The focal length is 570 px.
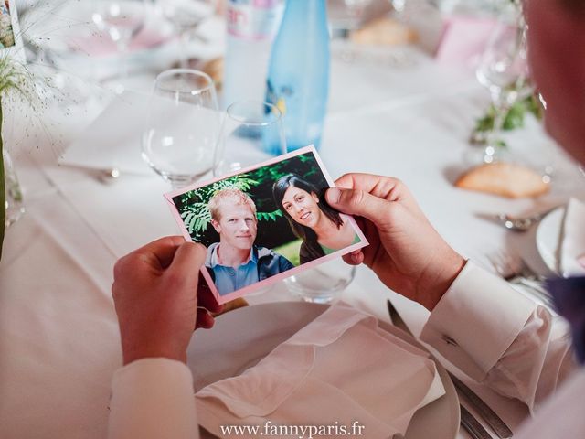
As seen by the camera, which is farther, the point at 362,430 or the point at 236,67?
the point at 236,67

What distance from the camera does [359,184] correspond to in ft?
2.73

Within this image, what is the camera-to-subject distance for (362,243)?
79 cm

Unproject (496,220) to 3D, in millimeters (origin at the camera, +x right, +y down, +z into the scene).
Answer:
(405, 3, 1134)

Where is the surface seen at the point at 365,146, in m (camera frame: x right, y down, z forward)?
(0.17, -0.17, 1.32)

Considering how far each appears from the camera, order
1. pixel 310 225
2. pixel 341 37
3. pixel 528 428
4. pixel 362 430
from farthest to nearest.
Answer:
pixel 341 37 > pixel 310 225 > pixel 362 430 > pixel 528 428

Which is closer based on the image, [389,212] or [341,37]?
[389,212]

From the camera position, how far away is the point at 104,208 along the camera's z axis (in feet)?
3.42

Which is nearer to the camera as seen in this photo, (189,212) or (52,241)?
(189,212)

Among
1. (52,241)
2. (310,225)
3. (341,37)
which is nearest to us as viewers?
(310,225)

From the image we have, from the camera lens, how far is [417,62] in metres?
1.72

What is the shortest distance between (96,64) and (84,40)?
0.22ft

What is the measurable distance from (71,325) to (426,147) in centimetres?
88

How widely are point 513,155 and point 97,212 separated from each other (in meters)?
0.96

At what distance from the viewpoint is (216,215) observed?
2.47ft

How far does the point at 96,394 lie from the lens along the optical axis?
2.35 ft

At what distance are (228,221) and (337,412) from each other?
276 mm

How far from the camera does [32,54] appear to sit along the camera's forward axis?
4.09 feet

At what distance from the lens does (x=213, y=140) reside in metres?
1.00

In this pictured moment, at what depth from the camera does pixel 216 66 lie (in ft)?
4.66

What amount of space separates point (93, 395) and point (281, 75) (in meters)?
0.75

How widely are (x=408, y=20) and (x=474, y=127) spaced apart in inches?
23.8

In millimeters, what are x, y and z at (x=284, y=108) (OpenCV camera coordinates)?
(-16, -234, 1205)
